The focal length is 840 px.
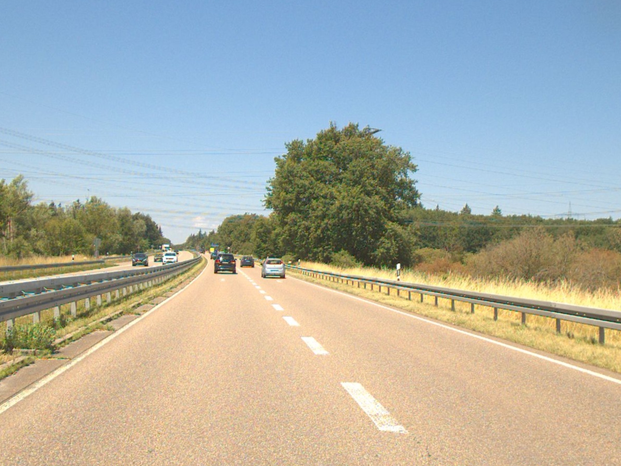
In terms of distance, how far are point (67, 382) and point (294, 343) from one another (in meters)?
5.79

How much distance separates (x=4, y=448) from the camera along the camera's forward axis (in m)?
6.61

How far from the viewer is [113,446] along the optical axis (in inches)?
266

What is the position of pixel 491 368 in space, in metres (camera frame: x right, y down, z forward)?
(2.59, 1.85, 12.15)

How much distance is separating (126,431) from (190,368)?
418 cm

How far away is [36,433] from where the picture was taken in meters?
7.17

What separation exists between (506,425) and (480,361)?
5067 mm

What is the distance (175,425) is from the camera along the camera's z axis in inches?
303

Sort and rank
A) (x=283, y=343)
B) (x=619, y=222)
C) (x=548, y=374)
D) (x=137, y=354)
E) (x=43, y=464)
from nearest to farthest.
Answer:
(x=43, y=464), (x=548, y=374), (x=137, y=354), (x=283, y=343), (x=619, y=222)

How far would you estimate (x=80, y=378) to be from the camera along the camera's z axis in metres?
10.5

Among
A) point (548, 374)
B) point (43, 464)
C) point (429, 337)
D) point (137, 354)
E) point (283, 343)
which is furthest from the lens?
point (429, 337)

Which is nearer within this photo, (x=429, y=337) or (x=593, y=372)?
(x=593, y=372)

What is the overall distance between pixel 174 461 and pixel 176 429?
3.82 ft

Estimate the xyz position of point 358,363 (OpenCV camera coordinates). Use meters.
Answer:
(0.71, 1.84, 12.50)

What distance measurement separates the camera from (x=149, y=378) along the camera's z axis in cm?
1056

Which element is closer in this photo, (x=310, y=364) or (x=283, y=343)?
(x=310, y=364)

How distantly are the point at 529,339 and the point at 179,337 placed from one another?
6.60 m

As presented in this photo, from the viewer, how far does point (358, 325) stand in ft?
64.6

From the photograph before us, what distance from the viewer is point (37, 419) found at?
25.5 ft

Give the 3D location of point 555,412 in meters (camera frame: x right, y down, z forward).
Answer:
(2.49, 1.74, 8.62)

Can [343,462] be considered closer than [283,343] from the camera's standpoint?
Yes

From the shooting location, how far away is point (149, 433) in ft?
23.8

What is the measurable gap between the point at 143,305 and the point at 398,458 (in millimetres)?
20770
